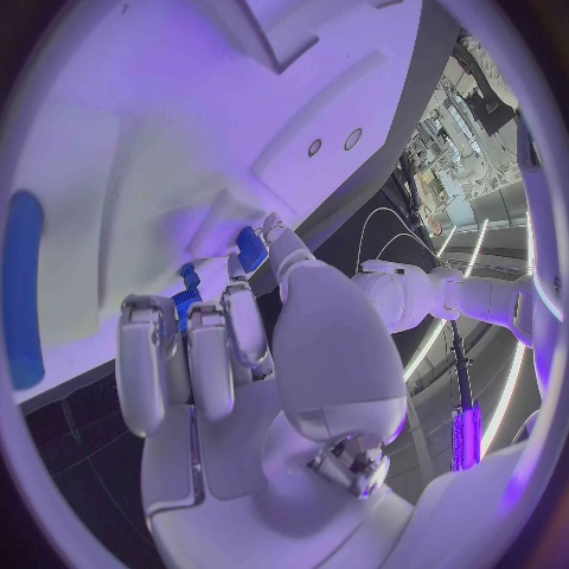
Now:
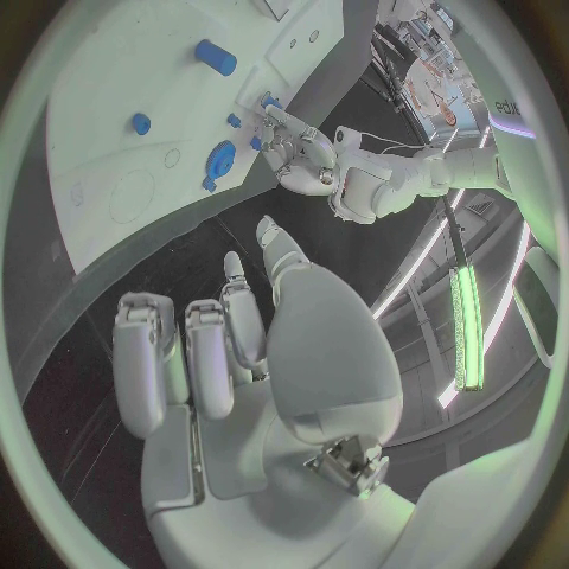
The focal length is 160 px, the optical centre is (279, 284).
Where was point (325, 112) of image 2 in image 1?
[338, 224]
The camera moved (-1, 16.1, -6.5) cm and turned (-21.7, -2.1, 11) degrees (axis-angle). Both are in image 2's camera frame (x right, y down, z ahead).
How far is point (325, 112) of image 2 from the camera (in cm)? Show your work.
In image 1: (338, 224)
Lens distortion: too large to triangulate
Depth by eye: about 46.8 cm
